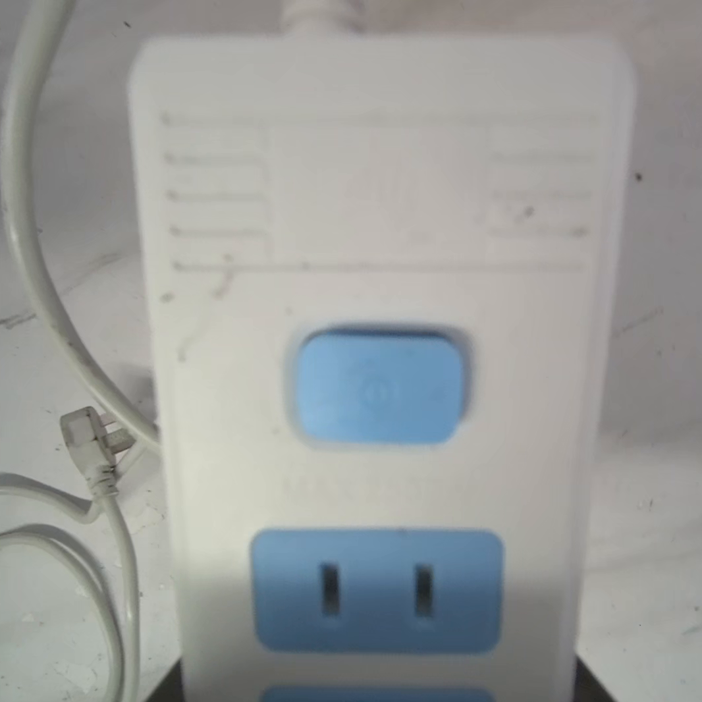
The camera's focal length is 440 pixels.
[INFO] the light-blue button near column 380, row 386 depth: 5.6 cm.
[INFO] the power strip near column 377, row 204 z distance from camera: 5.4 cm.
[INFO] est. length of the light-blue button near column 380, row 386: 2.2 cm.
